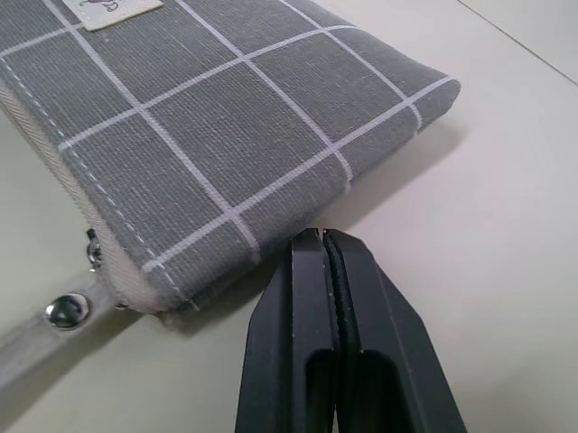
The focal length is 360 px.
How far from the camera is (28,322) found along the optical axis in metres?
0.084

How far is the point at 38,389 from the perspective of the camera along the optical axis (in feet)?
0.267

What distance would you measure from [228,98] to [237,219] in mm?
37

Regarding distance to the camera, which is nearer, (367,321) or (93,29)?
(367,321)

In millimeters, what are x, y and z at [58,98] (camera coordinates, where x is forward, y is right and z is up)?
(93, -60, 31)

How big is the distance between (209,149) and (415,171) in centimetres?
7.6

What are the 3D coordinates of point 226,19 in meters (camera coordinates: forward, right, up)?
(0.118, -0.020, 0.065)

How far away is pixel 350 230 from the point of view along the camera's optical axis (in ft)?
0.375

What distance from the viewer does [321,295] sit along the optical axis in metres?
0.066

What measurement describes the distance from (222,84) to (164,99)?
1.7 cm

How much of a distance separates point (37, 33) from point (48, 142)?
0.133ft

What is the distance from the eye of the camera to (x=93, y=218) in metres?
0.081

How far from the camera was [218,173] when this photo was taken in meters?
0.087

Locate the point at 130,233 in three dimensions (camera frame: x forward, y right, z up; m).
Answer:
(0.077, -0.034, -0.004)

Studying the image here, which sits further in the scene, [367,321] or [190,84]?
[190,84]

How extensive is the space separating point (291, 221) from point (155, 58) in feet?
0.210

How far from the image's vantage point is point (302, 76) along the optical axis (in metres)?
0.107

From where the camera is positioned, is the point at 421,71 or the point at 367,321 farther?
the point at 421,71

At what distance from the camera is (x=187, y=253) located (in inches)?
3.00

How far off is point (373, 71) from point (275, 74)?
31mm

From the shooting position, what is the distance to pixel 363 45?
118 mm
